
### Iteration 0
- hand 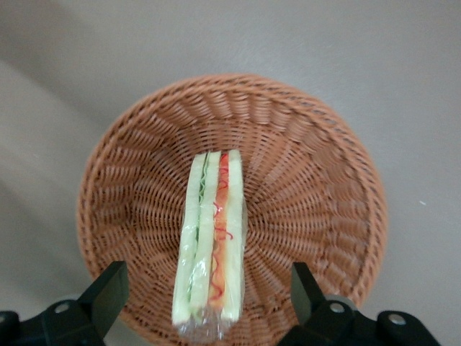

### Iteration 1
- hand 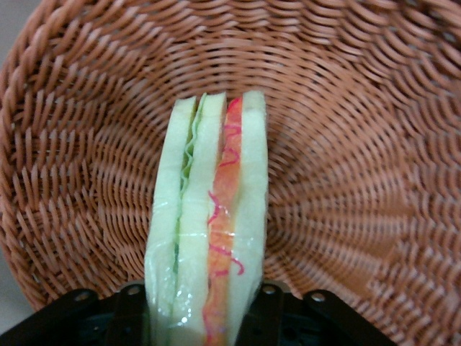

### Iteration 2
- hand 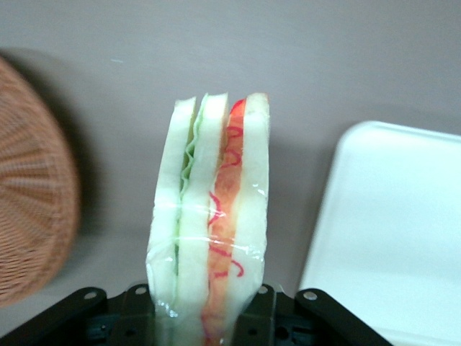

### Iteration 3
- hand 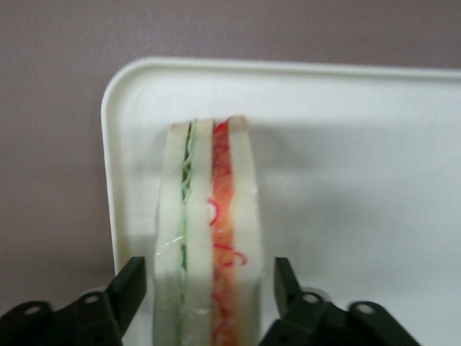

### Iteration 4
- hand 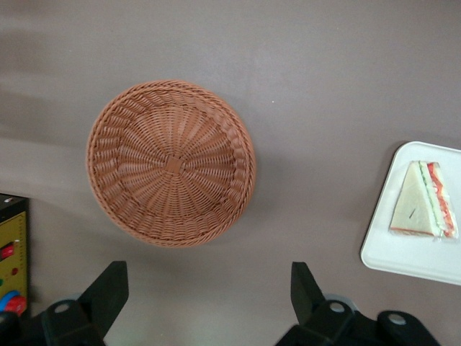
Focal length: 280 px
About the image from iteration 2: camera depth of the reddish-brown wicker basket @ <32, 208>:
0.316 meters
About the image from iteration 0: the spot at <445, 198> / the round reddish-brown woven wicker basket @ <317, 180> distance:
0.143 meters
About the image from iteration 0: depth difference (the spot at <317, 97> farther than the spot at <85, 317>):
0.183 meters
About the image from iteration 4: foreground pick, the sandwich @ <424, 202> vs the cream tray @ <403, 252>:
The sandwich
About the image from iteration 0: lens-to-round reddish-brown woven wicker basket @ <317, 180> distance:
0.290 meters
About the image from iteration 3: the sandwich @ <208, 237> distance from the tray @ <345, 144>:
0.111 meters
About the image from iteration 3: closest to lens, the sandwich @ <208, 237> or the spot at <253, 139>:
The sandwich @ <208, 237>
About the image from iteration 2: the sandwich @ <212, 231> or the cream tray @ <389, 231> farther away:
The cream tray
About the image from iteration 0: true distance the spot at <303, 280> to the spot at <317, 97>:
0.213 meters
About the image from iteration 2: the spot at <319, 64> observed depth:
0.277 meters
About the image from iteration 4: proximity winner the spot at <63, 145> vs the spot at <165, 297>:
The spot at <63, 145>
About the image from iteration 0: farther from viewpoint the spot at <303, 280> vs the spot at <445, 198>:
The spot at <445, 198>
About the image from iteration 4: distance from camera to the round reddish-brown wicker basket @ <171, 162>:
0.515 meters
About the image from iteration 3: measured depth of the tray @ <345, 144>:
0.182 meters
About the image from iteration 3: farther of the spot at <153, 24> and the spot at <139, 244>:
The spot at <139, 244>
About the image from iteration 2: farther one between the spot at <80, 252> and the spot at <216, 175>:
The spot at <80, 252>
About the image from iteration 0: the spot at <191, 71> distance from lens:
0.287 meters
